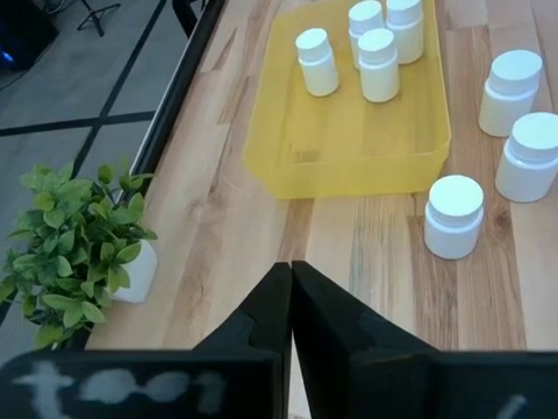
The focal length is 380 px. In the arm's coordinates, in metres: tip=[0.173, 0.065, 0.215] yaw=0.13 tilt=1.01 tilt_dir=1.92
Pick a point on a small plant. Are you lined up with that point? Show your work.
Small plant: pixel (83, 232)
Where the gripper would land if lowered vertically: (372, 405)
Gap right in the picture ≈ -0.208 m
Gap up in the picture ≈ 0.127 m
Picture right, in the arm's axes = (cos(yaw), sin(yaw)) = (cos(0.13), sin(0.13)) = (0.992, 0.130)
Picture up, in the arm's axes = (-sin(yaw), cos(yaw)) = (-0.130, 0.992)
Move = gap right · picture right + gap up · picture up = -0.208 · (0.992, 0.130) + 0.127 · (-0.130, 0.992) = (-0.223, 0.099) m
Goal = tip + move = (0.173, 0.065) + (-0.223, 0.099) = (-0.050, 0.164) m
Length of the move = √((-0.223)² + 0.099²) = 0.244 m
Lined up (within 0.02 m)? 0.244 ≥ 0.02, so no
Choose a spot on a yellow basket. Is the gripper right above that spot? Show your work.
Yellow basket: pixel (335, 144)
Where the gripper would land if lowered vertically: (372, 405)
Gap right in the picture ≈ 0.006 m (measured parallel to the ground, though from here the point appears left of the landing spot)
Gap up in the picture ≈ 0.261 m
Picture right, in the arm's axes = (cos(yaw), sin(yaw)) = (cos(0.13), sin(0.13)) = (0.992, 0.130)
Picture up, in the arm's axes = (-sin(yaw), cos(yaw)) = (-0.130, 0.992)
Move = gap right · picture right + gap up · picture up = 0.006 · (0.992, 0.130) + 0.261 · (-0.130, 0.992) = (-0.028, 0.260) m
Goal = tip + move = (0.173, 0.065) + (-0.028, 0.260) = (0.145, 0.325) m
Length of the move = √((-0.028)² + 0.260²) = 0.262 m
Lined up (within 0.02 m)? 0.262 ≥ 0.02, so no
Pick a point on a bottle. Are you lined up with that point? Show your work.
Bottle: pixel (534, 151)
Where the gripper would land if lowered vertically: (372, 405)
Gap right in the picture ≈ 0.148 m
Gap up in the picture ≈ 0.146 m
Picture right, in the arm's axes = (cos(yaw), sin(yaw)) = (cos(0.13), sin(0.13)) = (0.992, 0.130)
Picture up, in the arm's axes = (-sin(yaw), cos(yaw)) = (-0.130, 0.992)
Move = gap right · picture right + gap up · picture up = 0.148 · (0.992, 0.130) + 0.146 · (-0.130, 0.992) = (0.128, 0.164) m
Goal = tip + move = (0.173, 0.065) + (0.128, 0.164) = (0.301, 0.229) m
Length of the move = √(0.128² + 0.164²) = 0.208 m
Lined up (within 0.02 m)? 0.208 ≥ 0.02, so no
